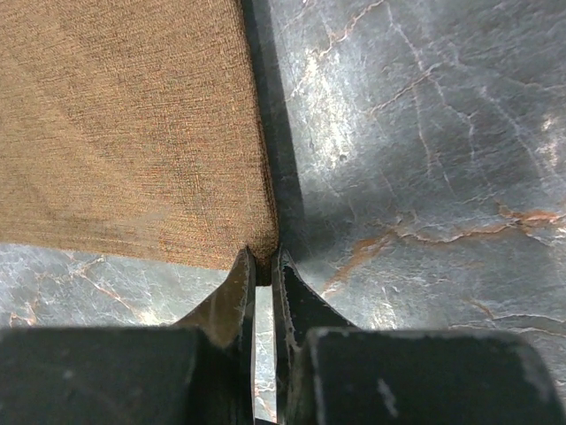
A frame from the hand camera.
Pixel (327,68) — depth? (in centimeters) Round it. 11 cm
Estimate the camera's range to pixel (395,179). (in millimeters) 117 mm
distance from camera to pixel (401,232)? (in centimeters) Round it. 12 cm
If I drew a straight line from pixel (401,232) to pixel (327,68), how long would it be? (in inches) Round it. 2 in
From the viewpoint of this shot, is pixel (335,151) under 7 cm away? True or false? false
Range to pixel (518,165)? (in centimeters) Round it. 10 cm
